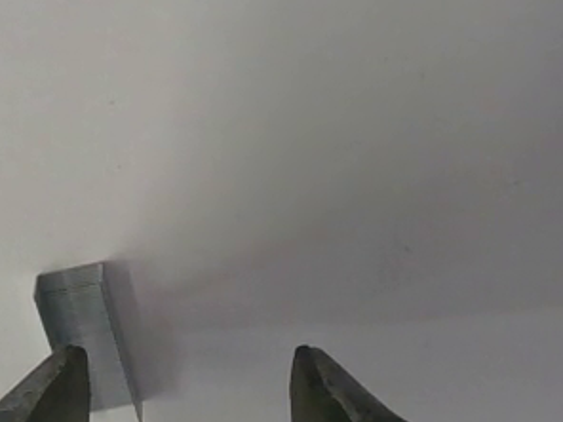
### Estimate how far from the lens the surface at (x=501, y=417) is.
7.1 inches

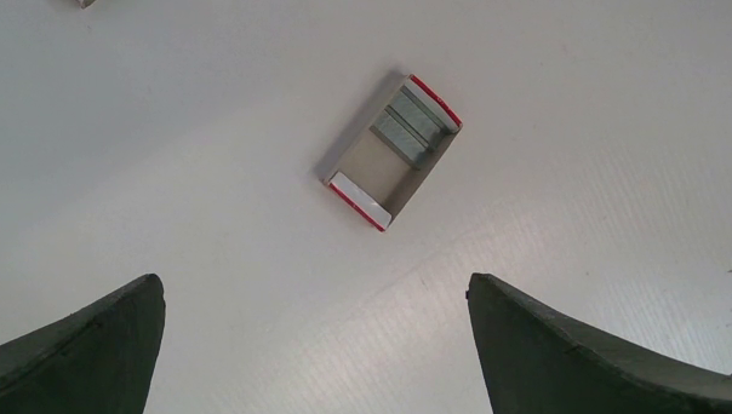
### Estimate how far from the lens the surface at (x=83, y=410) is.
3.7 inches

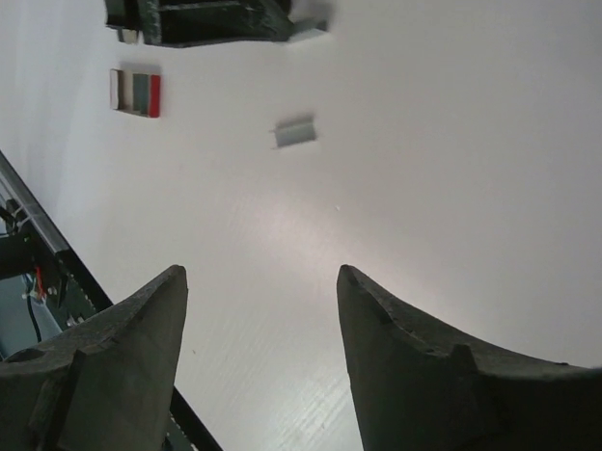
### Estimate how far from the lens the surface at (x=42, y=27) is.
18.5 inches

